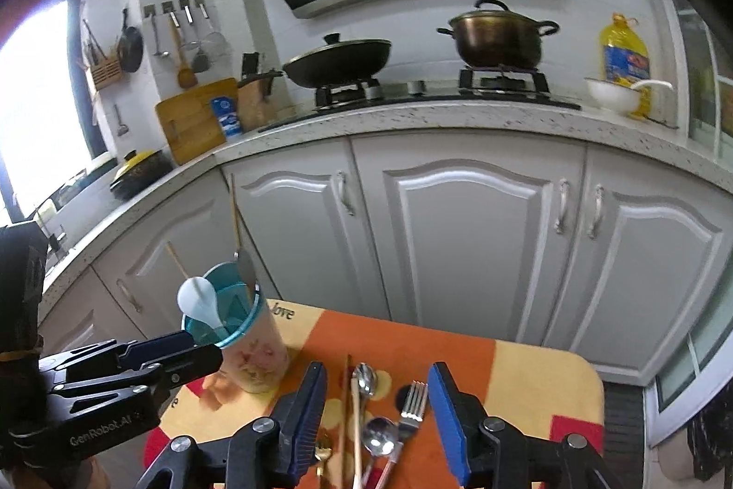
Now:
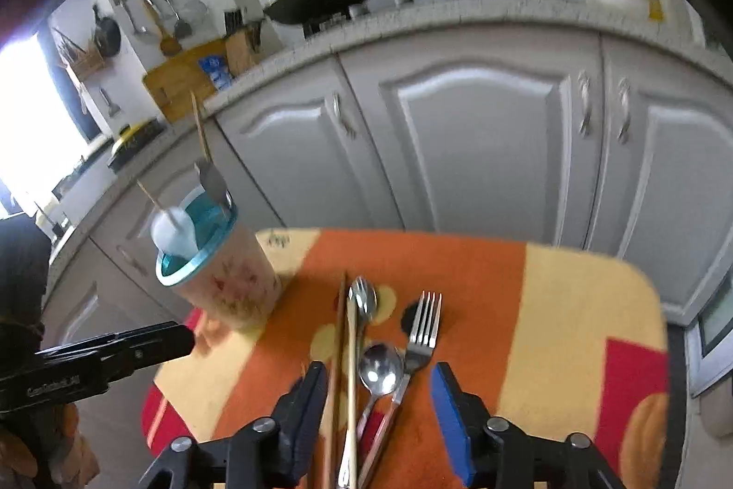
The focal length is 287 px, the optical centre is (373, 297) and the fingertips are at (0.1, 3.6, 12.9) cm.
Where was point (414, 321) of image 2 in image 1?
[406, 402]
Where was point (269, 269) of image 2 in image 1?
[281, 343]
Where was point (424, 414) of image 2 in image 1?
[414, 469]
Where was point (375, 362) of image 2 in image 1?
[376, 433]
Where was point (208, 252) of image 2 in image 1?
[238, 332]
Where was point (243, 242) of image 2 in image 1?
[267, 325]
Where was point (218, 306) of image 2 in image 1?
[239, 372]
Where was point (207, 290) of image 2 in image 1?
[234, 360]
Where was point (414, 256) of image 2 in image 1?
[405, 345]
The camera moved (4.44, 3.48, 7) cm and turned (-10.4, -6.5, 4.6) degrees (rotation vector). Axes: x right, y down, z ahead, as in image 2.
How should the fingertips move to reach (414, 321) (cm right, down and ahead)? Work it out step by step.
Same point in image 1: (406, 402)
Lens distortion: too large to triangulate
Depth ≈ 24.9 cm
Right of the camera = (x - centre x) * depth / focal length = (414 - 373) * 24.9 / 287 = 3.6 cm
Down from the camera = (y - centre y) * depth / focal length = (321 - 297) * 24.9 / 287 = 2.1 cm
From the fingertips = (right, down, depth) - fingertips = (3.6, 2.1, 24.9) - (0.1, 3.6, 12.9) = (3.5, -1.5, 12.0) cm
Is that point where the fingertips would close? no
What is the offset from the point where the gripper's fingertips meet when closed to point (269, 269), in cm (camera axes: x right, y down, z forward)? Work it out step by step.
Same point in image 1: (281, 343)
Lens distortion: small
Without the rotation = (281, 343) rotated by (10.4, 6.5, -4.6) degrees = (319, 296)
Disparity in x = 319 - 269 = 50 px
Pixels from centre = 319 - 373 = -54 px
Depth = (focal length * move right - pixels from centre * move ahead) / disparity = (287 * 4.44 - (-54) * 7) / 50 = (1274.28 - (-378)) / 50 = 1652.28 / 50 = 33.0 cm
Right of the camera ≈ -12.5 cm
Down from the camera ≈ -3.4 cm
From the fingertips = (right, down, depth) - fingertips = (-12.5, -3.4, 33.0) - (0.1, 3.6, 12.9) = (-12.6, -7.0, 20.1) cm
Is that point where the fingertips would close? no
